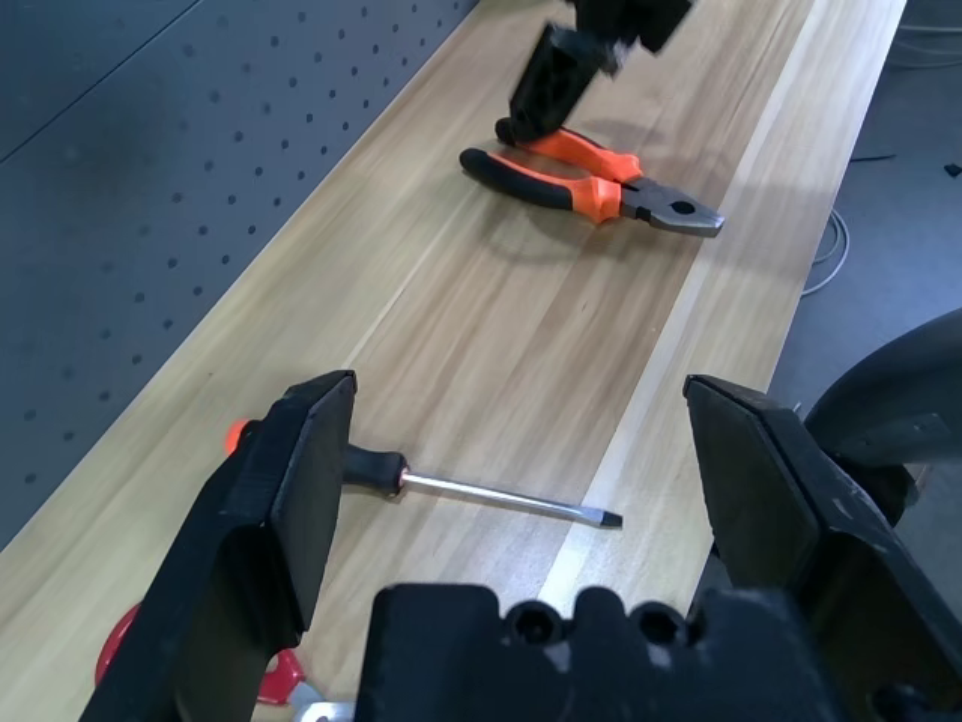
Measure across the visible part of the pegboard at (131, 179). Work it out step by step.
Actual size: about 12.6 cm
Edge pixels: (44, 103), (239, 273)
Size in the image = sqrt((239 - 44)^2 + (273 - 103)^2) = 259 px
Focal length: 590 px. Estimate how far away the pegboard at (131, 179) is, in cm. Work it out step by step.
Depth = focal length * actual size / size in the image = 590 * 12.6 / 259 = 28.7 cm
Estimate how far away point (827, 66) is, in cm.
36.7
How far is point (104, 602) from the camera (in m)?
0.259
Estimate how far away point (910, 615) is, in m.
0.067
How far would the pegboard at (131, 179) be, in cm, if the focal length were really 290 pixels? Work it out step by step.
Depth = focal length * actual size / size in the image = 290 * 12.6 / 259 = 14.1 cm
